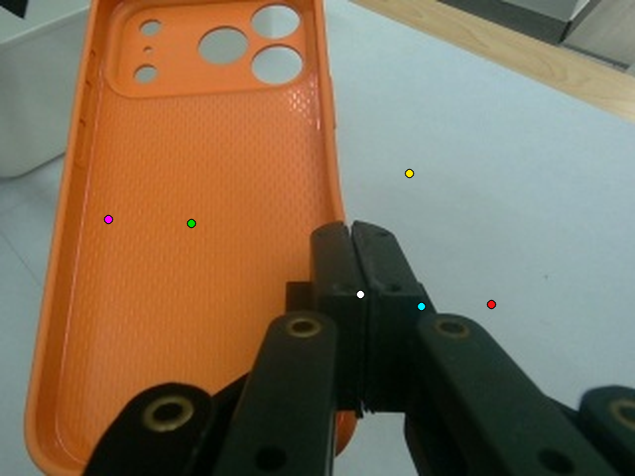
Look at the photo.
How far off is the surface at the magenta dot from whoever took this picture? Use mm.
About 117 mm.
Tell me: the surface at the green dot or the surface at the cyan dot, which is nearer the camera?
The surface at the cyan dot.
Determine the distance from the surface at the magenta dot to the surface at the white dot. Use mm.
About 82 mm.
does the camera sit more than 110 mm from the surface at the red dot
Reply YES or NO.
YES.
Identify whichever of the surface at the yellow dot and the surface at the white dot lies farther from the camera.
The surface at the yellow dot.
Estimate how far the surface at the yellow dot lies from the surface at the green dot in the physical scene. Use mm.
About 225 mm.
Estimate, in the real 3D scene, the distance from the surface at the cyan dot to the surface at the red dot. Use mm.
About 201 mm.
